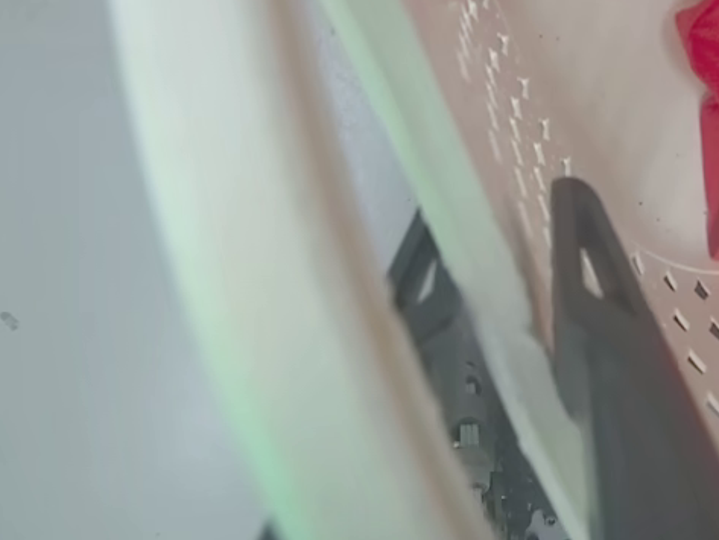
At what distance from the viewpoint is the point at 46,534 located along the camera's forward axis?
587mm

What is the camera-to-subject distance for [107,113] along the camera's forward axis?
47.2cm

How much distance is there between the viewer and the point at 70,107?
18.67 inches

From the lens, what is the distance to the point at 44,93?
473 mm

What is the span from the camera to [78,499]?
1.876 ft

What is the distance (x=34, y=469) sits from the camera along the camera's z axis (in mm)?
573

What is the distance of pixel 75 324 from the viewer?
0.54 m
